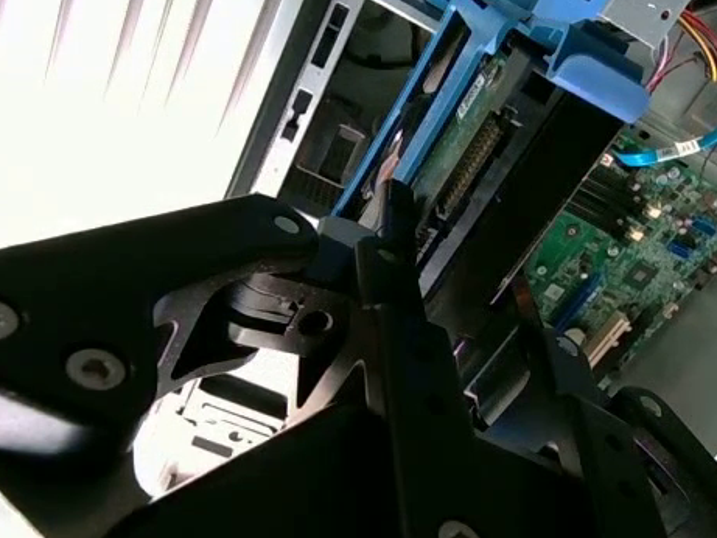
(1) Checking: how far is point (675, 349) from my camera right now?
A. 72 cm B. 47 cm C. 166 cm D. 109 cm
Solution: B
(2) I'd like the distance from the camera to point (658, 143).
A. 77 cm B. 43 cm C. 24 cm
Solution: B
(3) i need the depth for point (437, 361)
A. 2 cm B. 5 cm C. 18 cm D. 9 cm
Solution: D
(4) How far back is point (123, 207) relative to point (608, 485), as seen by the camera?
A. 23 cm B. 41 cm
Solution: B
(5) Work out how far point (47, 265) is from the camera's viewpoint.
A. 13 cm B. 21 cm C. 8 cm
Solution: C
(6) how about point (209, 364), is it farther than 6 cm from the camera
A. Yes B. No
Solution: A
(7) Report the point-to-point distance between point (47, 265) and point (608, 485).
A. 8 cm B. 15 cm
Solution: A
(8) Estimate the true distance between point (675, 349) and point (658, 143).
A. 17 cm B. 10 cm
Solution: A
